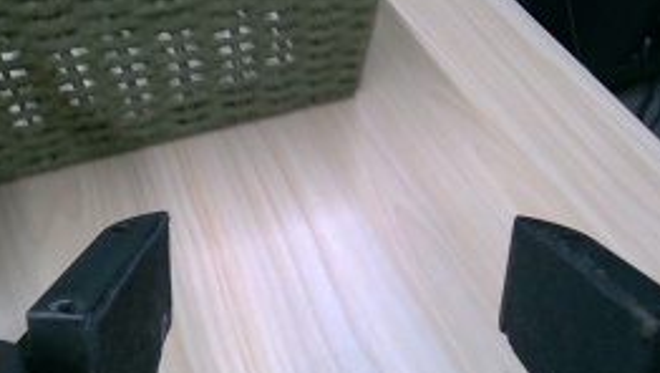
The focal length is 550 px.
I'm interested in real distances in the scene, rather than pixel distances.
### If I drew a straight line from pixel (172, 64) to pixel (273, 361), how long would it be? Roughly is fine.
6 in

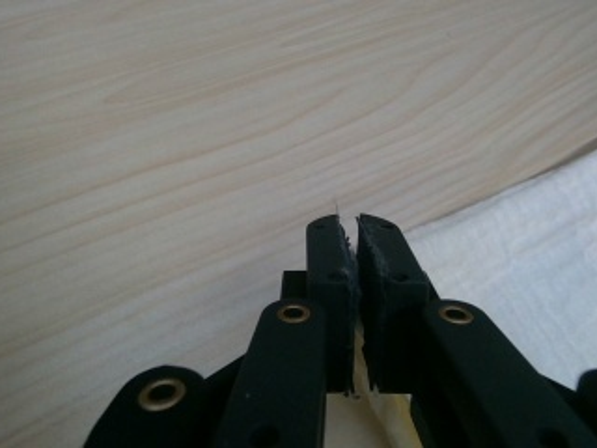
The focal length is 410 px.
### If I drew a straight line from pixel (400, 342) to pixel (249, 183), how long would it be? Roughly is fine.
4 in

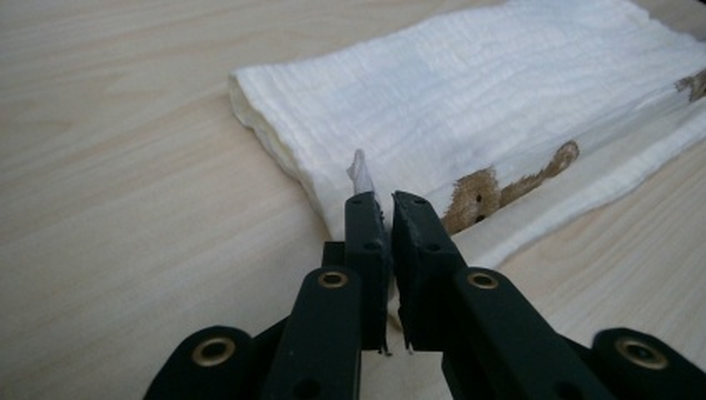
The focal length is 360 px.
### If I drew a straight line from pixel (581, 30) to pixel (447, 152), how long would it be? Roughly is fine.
7 in

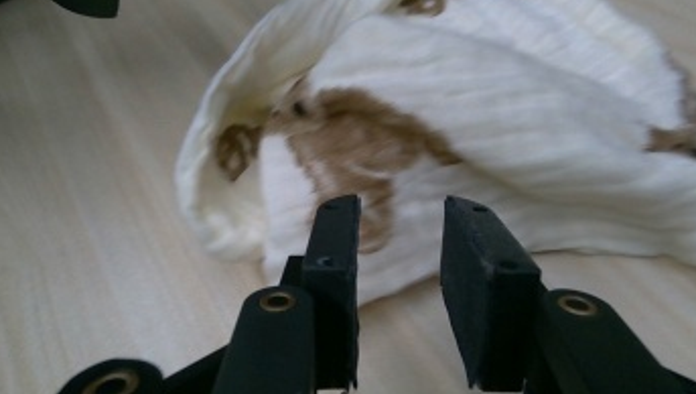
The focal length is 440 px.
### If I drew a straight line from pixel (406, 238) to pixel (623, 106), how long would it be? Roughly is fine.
4 in

